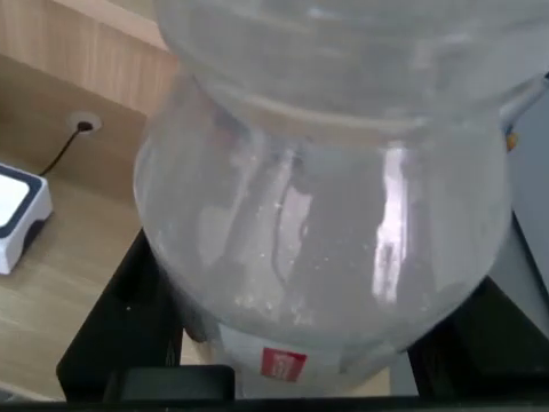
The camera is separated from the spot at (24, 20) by 56.5 cm.
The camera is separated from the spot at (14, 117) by 56.0 cm.
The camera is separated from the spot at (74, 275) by 45.8 cm.
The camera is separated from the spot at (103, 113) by 63.7 cm.
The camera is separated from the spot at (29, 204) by 44.2 cm.
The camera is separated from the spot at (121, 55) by 57.1 cm.
